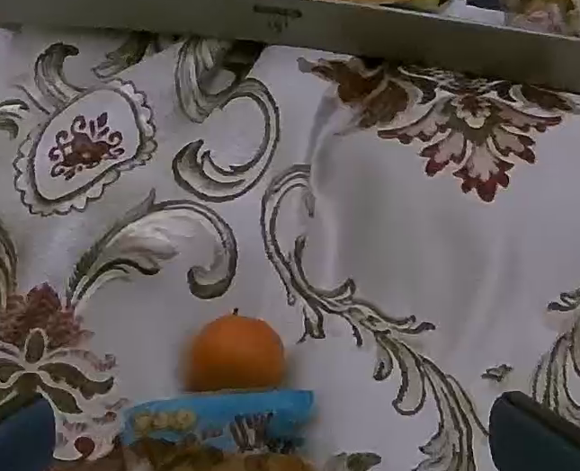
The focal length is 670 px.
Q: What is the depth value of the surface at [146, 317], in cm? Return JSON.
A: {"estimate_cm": 27.3}
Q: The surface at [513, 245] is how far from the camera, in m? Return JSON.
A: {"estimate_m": 0.282}
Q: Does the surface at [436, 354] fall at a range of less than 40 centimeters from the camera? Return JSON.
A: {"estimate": true}
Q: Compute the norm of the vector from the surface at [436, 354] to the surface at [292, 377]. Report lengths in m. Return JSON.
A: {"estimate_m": 0.060}
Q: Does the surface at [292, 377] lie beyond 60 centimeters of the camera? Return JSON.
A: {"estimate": false}
